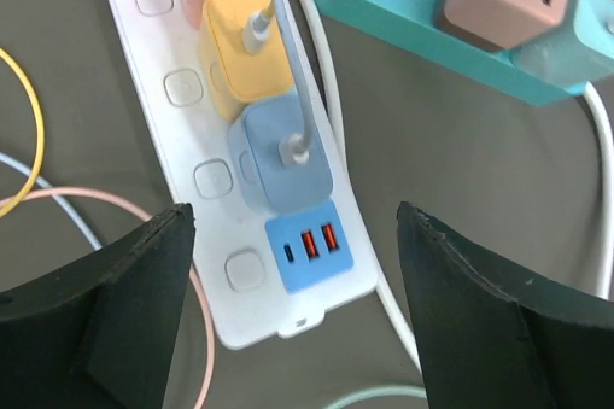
**Question:** A mislabeled point sits on the white power strip at (170, 92) although it was supposed to mark the blue plug at (282, 153). Is the mistake an offset to the left or right?
**Answer:** left

**Question:** If I rotate the picture 270 degrees clockwise, is the gripper below or above the white power strip at (170, 92)?
**Answer:** above

